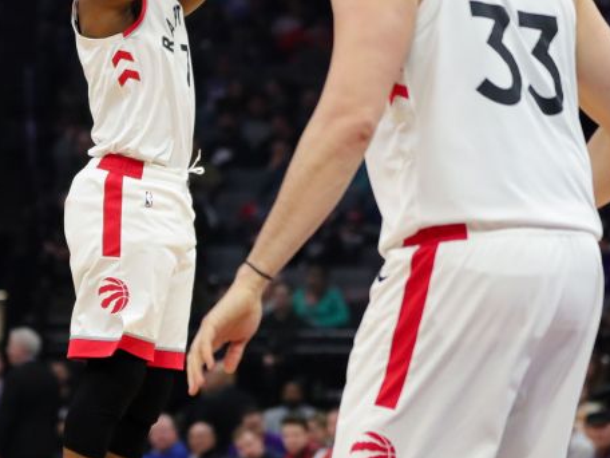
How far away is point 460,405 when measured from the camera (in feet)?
15.1

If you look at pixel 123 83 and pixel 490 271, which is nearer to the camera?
pixel 490 271

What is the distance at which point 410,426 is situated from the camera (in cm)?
460

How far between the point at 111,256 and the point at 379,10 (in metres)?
3.06

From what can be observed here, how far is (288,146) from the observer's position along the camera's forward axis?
21983 millimetres

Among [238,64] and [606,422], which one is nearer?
[606,422]

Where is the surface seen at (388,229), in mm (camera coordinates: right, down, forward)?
(185, 1, 4818)

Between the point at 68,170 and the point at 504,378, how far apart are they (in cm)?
1856

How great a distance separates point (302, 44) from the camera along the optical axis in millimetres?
24901

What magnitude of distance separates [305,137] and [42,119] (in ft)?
66.4

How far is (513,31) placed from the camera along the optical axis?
4811 millimetres

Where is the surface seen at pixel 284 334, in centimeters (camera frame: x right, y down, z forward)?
(-18, 91, 1879)

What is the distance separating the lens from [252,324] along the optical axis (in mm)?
4536

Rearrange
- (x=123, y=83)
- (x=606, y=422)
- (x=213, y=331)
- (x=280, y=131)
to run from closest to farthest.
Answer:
(x=213, y=331) < (x=123, y=83) < (x=606, y=422) < (x=280, y=131)

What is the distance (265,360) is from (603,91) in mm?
13405

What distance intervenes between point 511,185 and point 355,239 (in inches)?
642

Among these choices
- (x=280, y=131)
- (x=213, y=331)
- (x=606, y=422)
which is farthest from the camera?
(x=280, y=131)

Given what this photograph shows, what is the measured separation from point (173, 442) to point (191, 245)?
9.23m

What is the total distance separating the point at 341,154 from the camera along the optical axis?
4475 millimetres

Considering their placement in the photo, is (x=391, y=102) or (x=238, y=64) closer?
(x=391, y=102)

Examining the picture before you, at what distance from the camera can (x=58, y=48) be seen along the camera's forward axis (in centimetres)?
2512

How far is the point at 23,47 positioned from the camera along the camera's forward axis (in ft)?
87.3

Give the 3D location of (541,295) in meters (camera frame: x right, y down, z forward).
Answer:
(0.50, 0.14, 4.65)
